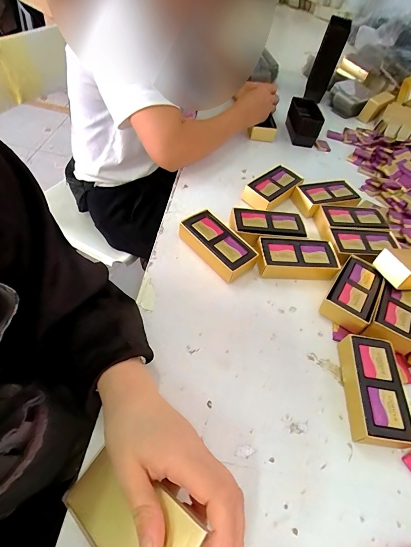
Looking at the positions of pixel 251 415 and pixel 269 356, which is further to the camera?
pixel 269 356

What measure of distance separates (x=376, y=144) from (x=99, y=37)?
647 mm

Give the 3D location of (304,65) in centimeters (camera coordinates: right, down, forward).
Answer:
(38.9, -81.5, 120.6)

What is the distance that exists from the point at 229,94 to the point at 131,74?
0.46 metres

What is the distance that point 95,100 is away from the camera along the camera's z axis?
25.20 inches

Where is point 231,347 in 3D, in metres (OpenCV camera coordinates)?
(0.031, 0.090, 0.374)

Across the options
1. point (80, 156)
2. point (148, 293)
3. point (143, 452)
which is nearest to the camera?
point (143, 452)

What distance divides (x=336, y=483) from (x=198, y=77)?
1121 mm

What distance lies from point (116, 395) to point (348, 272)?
359 mm

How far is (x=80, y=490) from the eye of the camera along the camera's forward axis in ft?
0.80

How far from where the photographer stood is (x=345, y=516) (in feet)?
0.94

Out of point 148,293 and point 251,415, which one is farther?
point 148,293

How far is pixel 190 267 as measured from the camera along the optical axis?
450 mm

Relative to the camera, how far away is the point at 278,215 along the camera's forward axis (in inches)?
19.55

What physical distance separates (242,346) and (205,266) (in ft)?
0.43

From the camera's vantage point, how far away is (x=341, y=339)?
0.40 metres

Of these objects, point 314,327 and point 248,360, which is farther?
point 314,327

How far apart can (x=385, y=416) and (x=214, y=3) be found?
1.10m

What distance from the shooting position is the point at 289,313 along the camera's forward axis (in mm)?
421

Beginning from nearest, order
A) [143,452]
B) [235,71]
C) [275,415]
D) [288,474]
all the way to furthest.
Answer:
1. [143,452]
2. [288,474]
3. [275,415]
4. [235,71]

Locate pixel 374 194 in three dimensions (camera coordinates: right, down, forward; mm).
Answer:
(352, -165, 641)

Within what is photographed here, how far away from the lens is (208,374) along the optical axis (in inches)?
13.84

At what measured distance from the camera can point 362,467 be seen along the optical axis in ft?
1.03
